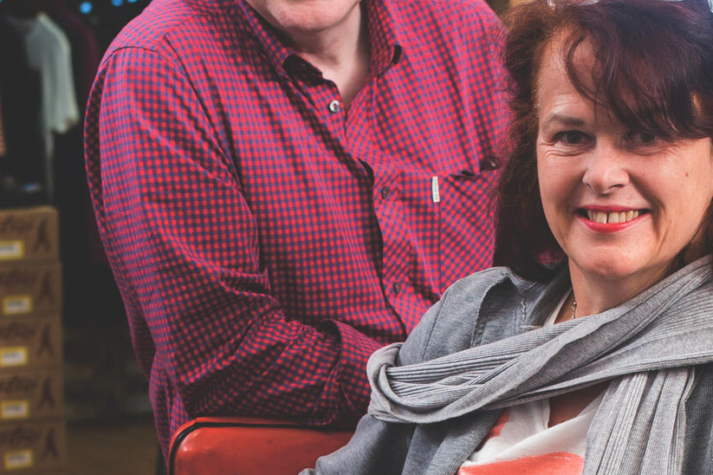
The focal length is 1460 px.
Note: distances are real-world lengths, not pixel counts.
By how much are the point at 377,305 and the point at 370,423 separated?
317mm

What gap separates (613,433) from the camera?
4.47 feet

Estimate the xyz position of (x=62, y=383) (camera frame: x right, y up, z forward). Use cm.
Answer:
(-93, -46, 458)

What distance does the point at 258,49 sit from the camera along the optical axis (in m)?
1.97

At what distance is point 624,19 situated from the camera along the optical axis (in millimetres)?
1393

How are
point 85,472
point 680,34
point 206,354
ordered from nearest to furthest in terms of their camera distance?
point 680,34 < point 206,354 < point 85,472

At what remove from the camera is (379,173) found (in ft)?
6.47

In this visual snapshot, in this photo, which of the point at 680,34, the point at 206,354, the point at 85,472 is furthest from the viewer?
the point at 85,472

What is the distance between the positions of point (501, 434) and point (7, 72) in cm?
408

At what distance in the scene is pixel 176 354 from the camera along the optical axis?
6.16 ft

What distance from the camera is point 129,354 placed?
5.70 meters

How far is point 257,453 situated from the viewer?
1751 mm

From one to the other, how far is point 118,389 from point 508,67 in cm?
435

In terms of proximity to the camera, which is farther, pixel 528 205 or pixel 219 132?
pixel 219 132

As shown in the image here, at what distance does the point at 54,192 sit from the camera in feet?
17.9

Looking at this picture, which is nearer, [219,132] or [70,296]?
[219,132]

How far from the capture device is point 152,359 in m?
2.11

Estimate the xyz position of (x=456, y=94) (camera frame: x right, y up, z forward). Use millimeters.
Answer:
(145, 209, 2133)

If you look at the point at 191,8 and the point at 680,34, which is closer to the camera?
the point at 680,34

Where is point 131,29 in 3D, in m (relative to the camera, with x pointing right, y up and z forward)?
(-0.31, 0.28, 1.97)

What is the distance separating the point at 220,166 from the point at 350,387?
1.08ft

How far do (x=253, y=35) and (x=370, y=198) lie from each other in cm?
27

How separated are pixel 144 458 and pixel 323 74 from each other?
353 centimetres
